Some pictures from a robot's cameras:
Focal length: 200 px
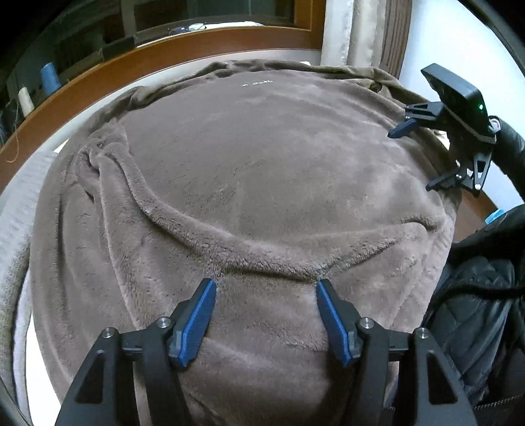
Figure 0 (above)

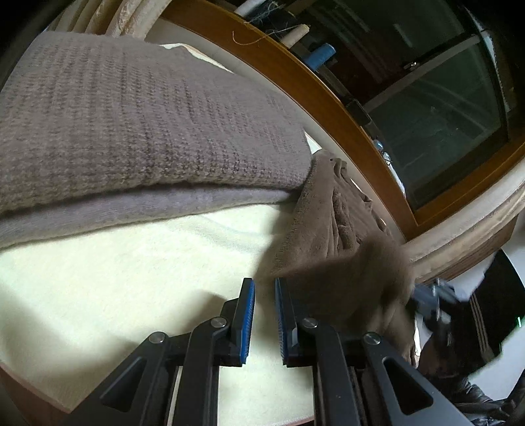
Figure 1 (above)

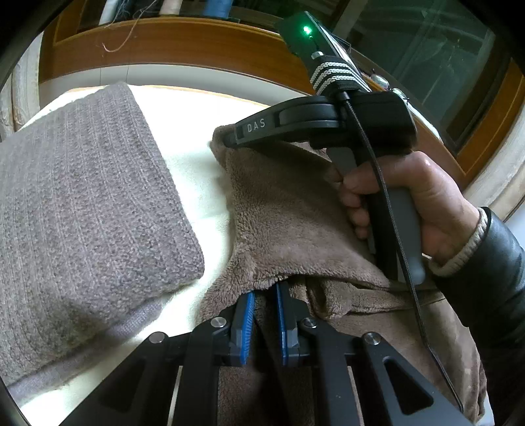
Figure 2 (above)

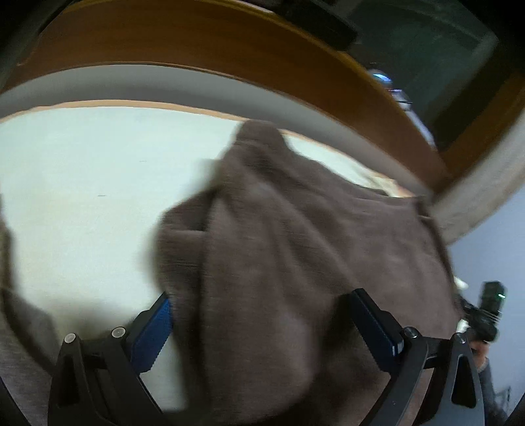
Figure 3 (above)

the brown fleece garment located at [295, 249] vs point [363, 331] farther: brown fleece garment located at [295, 249]
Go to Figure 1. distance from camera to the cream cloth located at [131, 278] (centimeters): 10.2
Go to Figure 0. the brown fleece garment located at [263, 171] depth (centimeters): 17.1
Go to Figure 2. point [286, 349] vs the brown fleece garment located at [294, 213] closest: point [286, 349]
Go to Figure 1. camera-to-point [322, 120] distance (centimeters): 60.1
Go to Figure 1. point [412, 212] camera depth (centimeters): 94.6
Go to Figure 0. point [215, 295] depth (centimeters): 11.0
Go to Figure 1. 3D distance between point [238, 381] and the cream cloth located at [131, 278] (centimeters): 9.9
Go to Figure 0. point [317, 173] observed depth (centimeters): 16.8
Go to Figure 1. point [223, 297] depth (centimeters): 14.0
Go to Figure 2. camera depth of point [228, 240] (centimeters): 14.3
